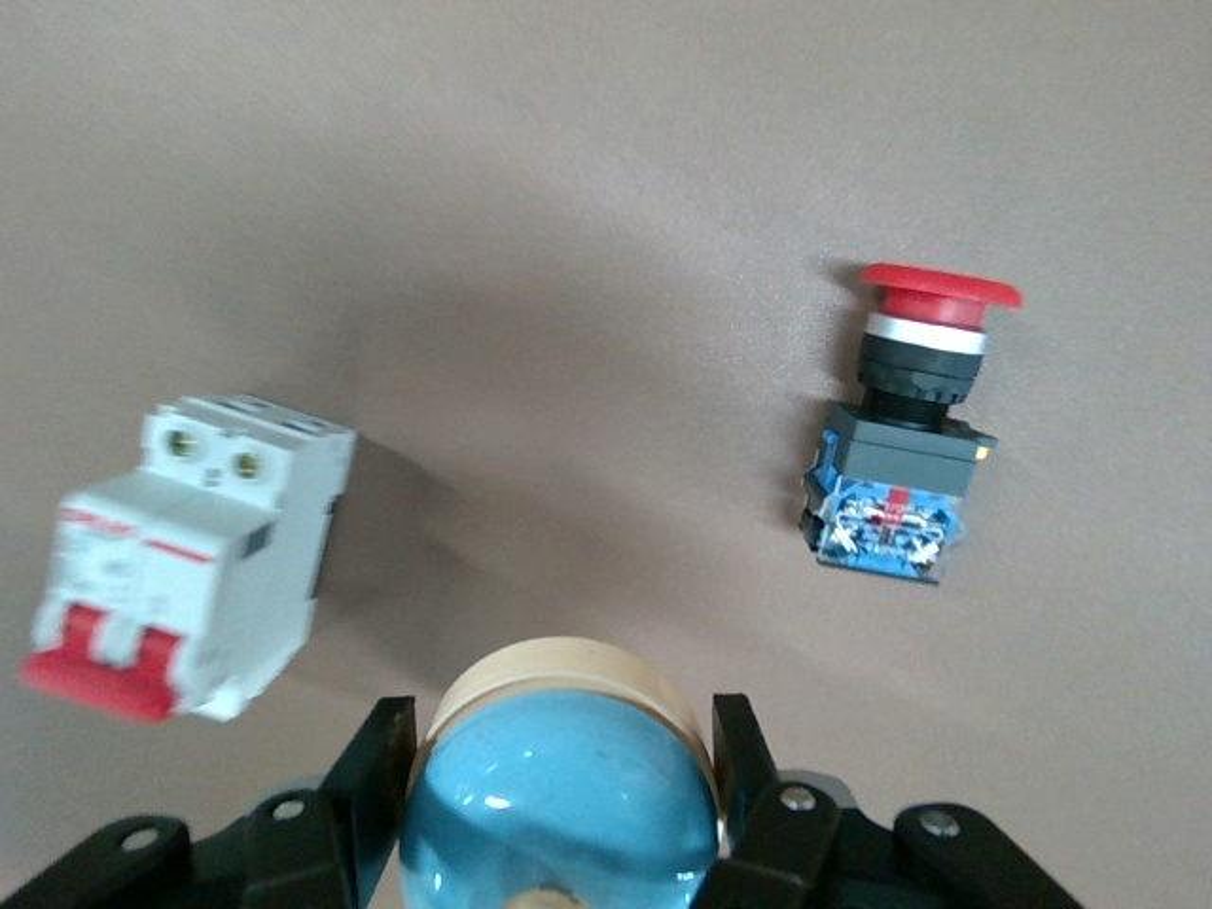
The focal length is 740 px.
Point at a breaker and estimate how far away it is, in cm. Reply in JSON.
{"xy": [178, 601], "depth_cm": 15.9}
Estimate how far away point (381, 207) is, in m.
0.203
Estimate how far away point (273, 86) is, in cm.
19.8
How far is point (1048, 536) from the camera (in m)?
0.212
